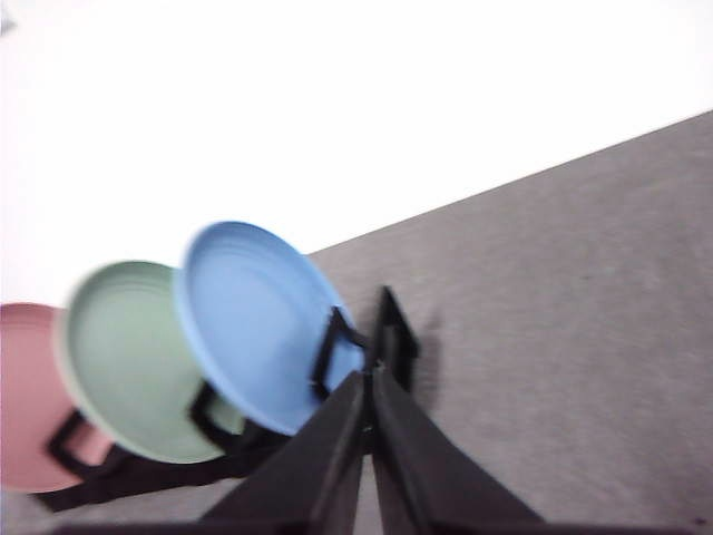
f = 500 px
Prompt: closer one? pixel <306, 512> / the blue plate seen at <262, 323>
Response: pixel <306, 512>

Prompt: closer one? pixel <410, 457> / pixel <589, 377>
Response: pixel <410, 457>

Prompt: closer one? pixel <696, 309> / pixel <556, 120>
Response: pixel <696, 309>

